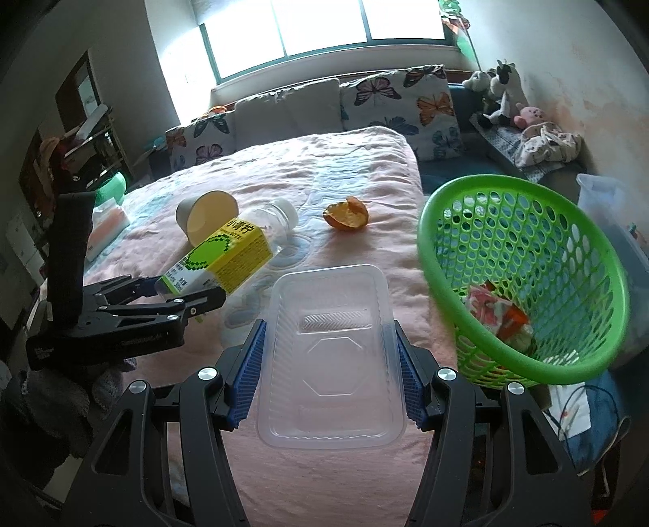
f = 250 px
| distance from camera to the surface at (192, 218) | 0.252 m |
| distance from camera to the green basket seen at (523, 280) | 0.316 m |
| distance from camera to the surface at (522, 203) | 0.259 m |
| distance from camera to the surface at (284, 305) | 0.123 m |
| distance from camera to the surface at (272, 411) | 0.087 m |
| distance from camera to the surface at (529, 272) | 0.301 m |
